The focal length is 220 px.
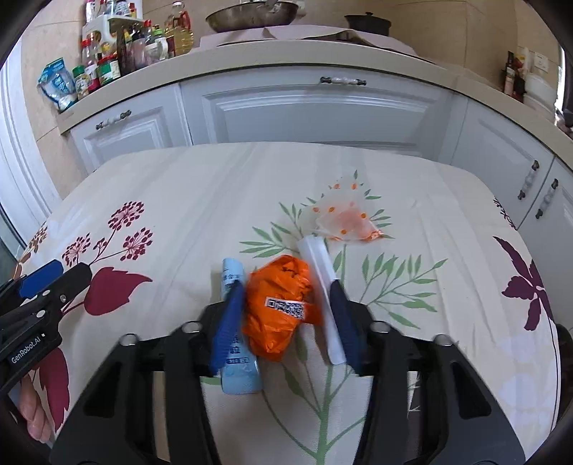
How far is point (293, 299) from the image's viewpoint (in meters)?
0.106

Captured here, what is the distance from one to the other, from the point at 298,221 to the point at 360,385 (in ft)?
0.464

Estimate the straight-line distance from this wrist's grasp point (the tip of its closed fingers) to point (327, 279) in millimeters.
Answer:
26

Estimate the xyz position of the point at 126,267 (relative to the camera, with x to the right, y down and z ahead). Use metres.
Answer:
(-0.148, 0.034, 0.163)

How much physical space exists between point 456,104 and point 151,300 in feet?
2.856

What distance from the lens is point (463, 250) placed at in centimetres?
16.3

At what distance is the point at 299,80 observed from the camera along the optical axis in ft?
1.429

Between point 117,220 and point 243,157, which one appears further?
point 243,157

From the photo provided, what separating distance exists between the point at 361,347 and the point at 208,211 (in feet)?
0.617

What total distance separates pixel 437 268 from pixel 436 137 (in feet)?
2.215

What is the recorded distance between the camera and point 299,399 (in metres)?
0.097

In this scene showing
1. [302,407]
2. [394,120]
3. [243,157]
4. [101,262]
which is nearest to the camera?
[302,407]

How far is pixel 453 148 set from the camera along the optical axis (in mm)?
554

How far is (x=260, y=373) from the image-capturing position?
106 millimetres

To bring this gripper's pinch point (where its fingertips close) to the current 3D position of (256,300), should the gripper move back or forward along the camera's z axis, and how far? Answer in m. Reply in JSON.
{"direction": "back", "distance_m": 0.022}

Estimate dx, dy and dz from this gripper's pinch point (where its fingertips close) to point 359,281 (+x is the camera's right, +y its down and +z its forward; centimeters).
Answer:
(5.1, 0.0, 2.2)

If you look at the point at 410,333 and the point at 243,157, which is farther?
the point at 243,157

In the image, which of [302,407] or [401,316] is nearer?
[302,407]

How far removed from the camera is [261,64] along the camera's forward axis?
0.388 m

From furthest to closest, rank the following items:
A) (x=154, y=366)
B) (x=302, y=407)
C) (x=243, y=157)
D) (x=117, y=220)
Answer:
(x=243, y=157) > (x=117, y=220) > (x=302, y=407) > (x=154, y=366)

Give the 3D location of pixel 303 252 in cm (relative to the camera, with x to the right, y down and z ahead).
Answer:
(1.1, 1.6, 16.4)

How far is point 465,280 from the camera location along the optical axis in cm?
14.1

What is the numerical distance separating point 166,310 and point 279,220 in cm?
12.3

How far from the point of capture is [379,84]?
1.484 ft

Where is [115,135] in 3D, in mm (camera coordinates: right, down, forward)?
(-463, -257, 417)

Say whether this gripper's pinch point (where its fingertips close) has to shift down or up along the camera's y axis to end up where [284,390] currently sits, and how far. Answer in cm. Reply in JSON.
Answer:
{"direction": "down", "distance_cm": 5.4}

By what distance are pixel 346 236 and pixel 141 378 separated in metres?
0.164
